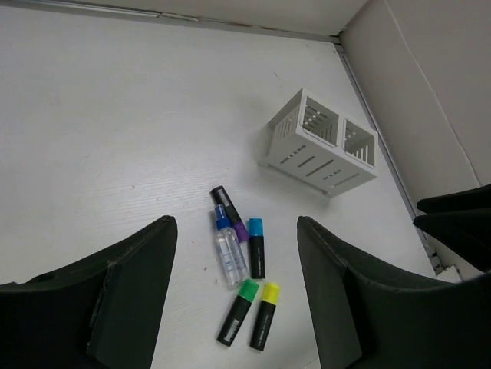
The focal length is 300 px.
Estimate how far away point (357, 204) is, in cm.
68.9
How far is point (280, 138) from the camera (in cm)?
55.7
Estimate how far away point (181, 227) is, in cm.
48.3
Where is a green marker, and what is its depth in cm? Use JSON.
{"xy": [238, 313], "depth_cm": 46.2}
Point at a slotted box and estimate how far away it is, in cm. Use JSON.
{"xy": [317, 146], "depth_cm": 50.6}
